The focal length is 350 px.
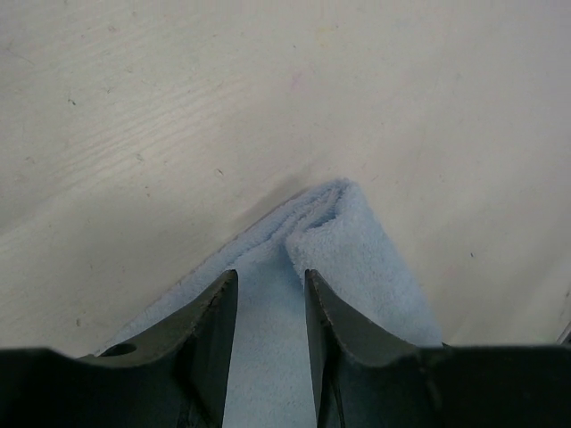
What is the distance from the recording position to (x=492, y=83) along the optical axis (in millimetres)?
292

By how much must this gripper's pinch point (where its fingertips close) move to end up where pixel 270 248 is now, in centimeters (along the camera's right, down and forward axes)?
(-0.4, -0.6, 5.1)

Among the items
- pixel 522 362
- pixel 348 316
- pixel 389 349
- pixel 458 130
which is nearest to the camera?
pixel 522 362

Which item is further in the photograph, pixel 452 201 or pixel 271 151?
pixel 452 201

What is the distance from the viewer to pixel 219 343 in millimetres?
100

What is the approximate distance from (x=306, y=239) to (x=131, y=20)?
0.459 feet

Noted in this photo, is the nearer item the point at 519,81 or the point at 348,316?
the point at 348,316

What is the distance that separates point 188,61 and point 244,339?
0.155 m

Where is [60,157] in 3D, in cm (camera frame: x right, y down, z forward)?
(-10.6, -2.7, 15.8)

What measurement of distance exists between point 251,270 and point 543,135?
0.316 meters

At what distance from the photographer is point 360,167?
0.770ft

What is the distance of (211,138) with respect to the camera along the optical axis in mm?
189

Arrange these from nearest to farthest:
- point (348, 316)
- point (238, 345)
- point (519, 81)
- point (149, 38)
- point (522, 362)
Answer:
point (522, 362) < point (348, 316) < point (149, 38) < point (238, 345) < point (519, 81)

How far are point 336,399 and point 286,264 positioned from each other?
0.142 meters

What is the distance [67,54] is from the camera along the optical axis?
0.157 metres

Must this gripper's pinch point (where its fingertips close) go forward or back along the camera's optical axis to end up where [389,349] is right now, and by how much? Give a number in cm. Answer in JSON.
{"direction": "back", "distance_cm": 7.9}

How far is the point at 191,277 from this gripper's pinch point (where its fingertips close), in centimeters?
6.0

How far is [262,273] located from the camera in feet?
0.654

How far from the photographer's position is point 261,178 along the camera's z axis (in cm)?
20.3

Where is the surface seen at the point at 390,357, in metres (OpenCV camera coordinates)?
(0.018, 0.026, 0.064)

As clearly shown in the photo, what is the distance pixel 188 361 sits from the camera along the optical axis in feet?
0.229

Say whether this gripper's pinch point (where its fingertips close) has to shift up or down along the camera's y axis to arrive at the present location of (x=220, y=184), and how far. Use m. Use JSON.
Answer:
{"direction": "up", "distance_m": 0.043}

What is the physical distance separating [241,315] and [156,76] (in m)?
0.135

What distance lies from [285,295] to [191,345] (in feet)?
0.442

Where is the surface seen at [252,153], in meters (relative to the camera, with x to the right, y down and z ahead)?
(-0.022, -0.036, 0.200)

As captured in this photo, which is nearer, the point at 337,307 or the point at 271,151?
the point at 337,307

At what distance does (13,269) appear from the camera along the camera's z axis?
0.500 feet
